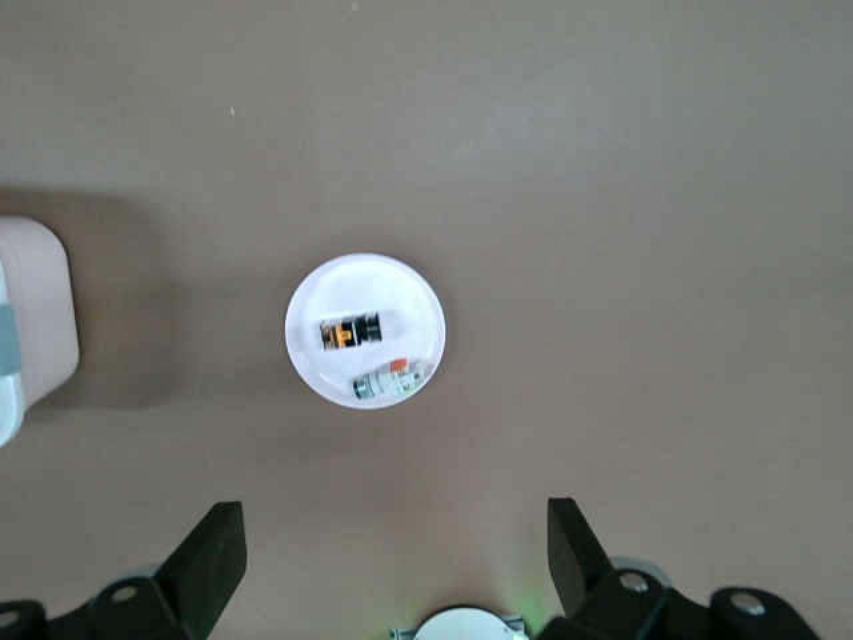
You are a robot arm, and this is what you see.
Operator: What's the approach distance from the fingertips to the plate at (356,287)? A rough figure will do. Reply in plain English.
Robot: Depth-wise, along the approach, the plate at (356,287) lies in front of the fingers by 17 inches.
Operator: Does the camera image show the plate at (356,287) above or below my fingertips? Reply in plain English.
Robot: The plate at (356,287) appears above the fingertips in the camera image.
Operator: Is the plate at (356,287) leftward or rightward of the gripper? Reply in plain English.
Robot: Measured against the claw, the plate at (356,287) lies left.
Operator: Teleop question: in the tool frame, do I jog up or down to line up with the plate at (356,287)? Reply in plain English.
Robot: For pointing at the plate at (356,287), the required vertical shift in the gripper frame is up.
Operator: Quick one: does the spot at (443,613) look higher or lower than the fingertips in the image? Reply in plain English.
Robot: The spot at (443,613) is lower in the image.
